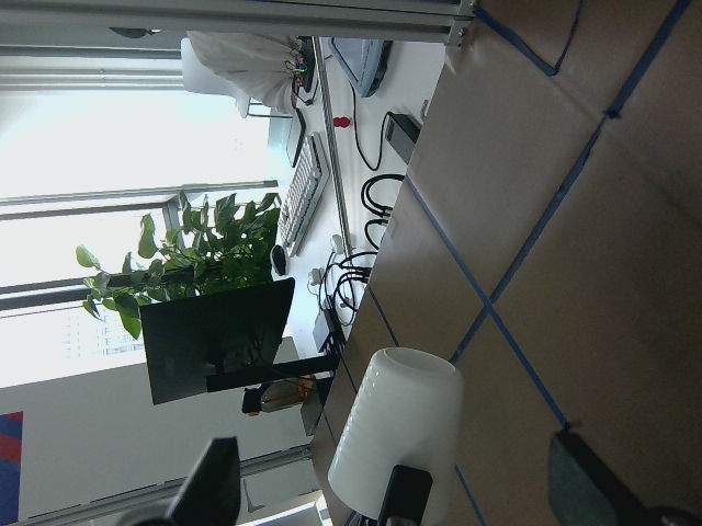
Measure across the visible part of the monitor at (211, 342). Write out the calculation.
Real span ≈ 30.7 cm
Edge pixels: (146, 355), (283, 330)
Span in the image = √((283 - 146)² + (355 - 330)²) = 139 px
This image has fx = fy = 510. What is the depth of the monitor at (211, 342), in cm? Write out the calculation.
Depth = focal length · real span / span in the image = 510 · 30.7 / 139 = 112.6 cm
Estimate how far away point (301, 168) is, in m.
1.318
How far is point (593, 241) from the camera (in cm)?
44.2
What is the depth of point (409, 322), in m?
0.772
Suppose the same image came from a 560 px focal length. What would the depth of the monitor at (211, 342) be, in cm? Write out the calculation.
Depth = focal length · real span / span in the image = 560 · 30.7 / 139 = 123.7 cm
